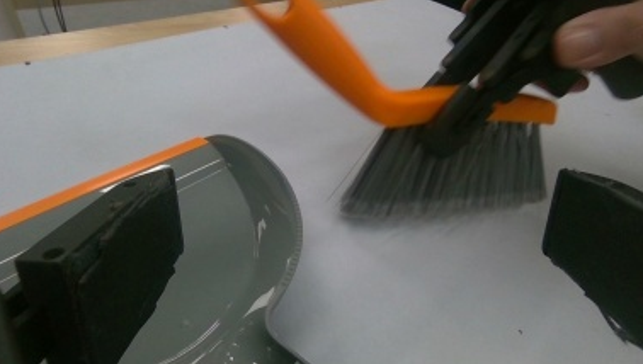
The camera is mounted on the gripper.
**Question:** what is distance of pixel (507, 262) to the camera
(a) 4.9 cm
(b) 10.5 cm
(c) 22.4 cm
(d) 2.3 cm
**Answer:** (c)

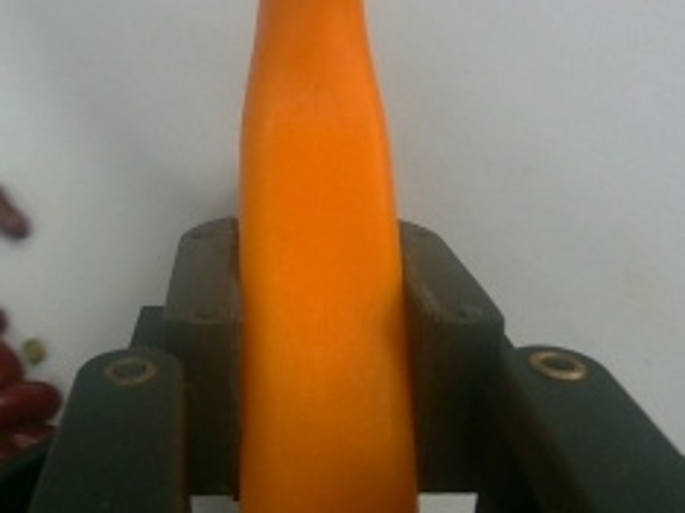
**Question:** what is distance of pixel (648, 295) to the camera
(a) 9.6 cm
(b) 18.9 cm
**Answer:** (b)

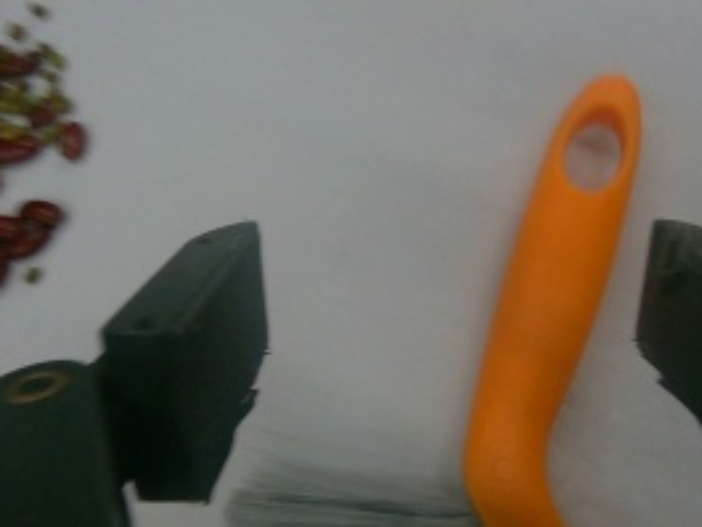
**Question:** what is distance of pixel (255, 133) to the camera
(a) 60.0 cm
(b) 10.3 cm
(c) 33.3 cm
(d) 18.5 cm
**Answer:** (d)

